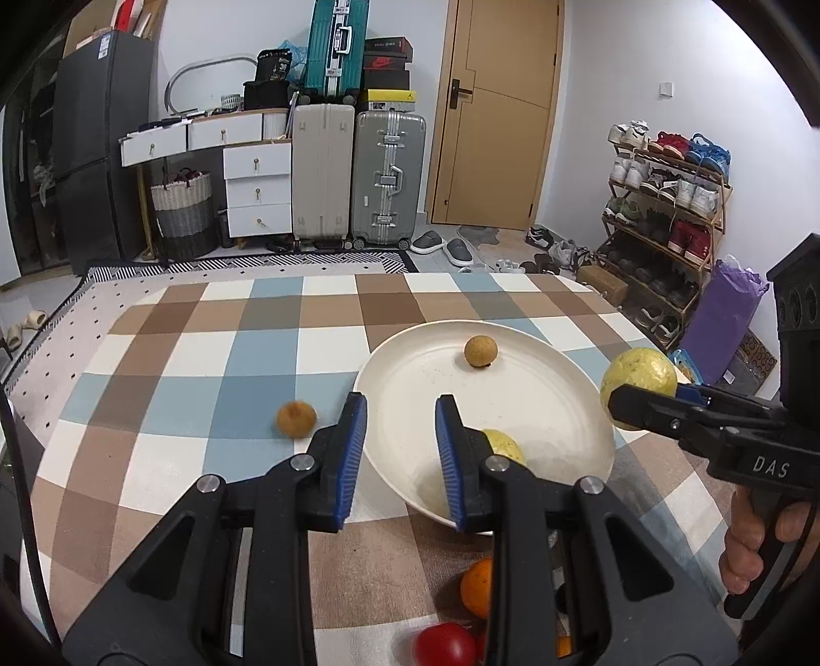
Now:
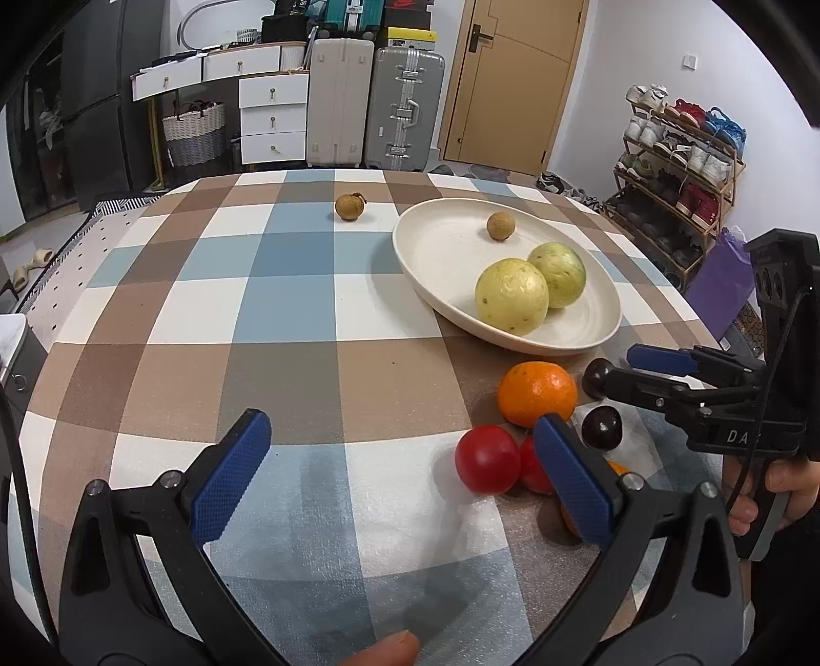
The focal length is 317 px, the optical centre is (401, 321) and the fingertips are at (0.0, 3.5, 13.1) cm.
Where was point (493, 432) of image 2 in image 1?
[452, 632]
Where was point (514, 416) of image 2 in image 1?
[476, 609]
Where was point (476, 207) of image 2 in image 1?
[454, 329]
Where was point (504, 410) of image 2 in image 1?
[466, 602]
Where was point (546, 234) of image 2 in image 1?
[534, 350]
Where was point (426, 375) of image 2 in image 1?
[390, 563]
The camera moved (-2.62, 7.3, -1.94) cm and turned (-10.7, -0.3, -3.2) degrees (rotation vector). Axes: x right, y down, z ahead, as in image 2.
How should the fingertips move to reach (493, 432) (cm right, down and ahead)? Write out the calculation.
Match in image 1: (452, 632)
Lens distortion: too large to triangulate
Estimated depth: about 12.7 cm
Right of the camera: about 4.0 cm
Down from the camera: about 4.8 cm
Offset = (right, down, depth) - fingertips = (4.0, 4.8, 12.7) - (0.0, 3.5, 13.1) = (4.0, 1.3, -0.4) cm
Is that point where the fingertips would close? maybe
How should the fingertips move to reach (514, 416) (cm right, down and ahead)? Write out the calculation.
Match in image 1: (476, 609)
Lens distortion: too large to triangulate
Estimated depth: about 14.0 cm
Right of the camera: about 5.5 cm
Down from the camera: about 4.6 cm
Offset = (right, down, depth) - fingertips = (5.5, 4.6, 14.0) - (0.0, 3.5, 13.1) = (5.5, 1.1, 0.9) cm
Is that point where the fingertips would close? no
